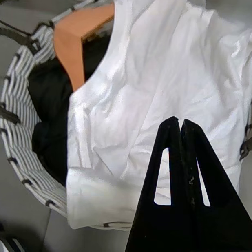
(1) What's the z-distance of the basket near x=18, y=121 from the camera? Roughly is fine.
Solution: It's roughly 40 cm from the lens.
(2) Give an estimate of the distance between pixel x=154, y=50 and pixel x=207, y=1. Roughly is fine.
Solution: ~39 cm
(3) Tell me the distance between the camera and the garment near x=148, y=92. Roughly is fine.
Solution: 37 cm from the camera.
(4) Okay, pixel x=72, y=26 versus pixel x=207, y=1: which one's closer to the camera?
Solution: Should be pixel x=72, y=26.
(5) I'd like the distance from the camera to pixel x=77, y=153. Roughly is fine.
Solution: That's 36 cm.
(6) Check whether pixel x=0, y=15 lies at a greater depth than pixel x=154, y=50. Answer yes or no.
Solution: Yes
